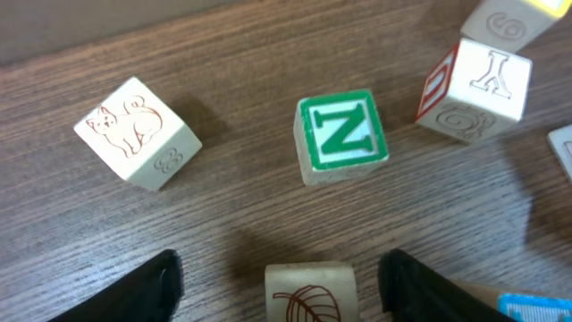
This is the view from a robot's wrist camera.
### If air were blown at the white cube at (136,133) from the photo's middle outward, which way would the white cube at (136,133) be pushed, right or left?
left

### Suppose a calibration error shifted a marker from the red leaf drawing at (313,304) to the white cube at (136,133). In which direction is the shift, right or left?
left

